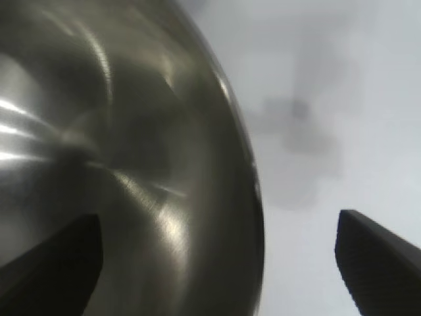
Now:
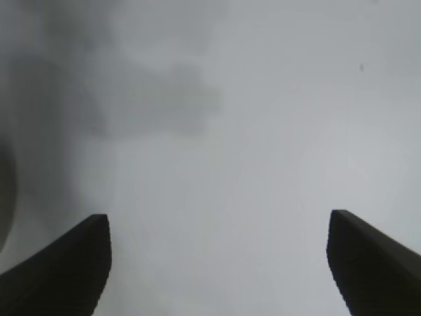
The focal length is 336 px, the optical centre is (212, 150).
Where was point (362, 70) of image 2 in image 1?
out of view
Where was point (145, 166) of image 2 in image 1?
[311, 282]
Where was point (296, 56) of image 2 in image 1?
out of view
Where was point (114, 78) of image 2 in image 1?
[295, 131]
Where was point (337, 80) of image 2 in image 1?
out of view
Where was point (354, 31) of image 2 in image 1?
out of view
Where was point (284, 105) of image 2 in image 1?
out of view
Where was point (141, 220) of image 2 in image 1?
out of view
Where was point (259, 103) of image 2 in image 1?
out of view
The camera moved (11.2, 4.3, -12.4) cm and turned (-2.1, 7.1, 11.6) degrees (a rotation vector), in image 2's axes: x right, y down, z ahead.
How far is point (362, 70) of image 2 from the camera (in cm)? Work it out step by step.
Same point in image 1: out of view, so can't triangulate
Depth ≈ 30.3 cm
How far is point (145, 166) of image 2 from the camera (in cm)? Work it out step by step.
Same point in image 1: (311, 282)
Lens distortion: small
With the camera's turn undone = (311, 282) rotated by (2.1, -7.1, -11.6) degrees = (288, 247)
Disparity in x = 288 - 145 = 143 px
Pixels from centre = 288 - 212 = 76 px
Depth = (focal length * move right - pixels from centre * move ahead) / disparity = (336 * 11.2 - 76 * (-12.4)) / 143 = (3763.2 - (-942.4)) / 143 = 4705.6 / 143 = 32.9 cm
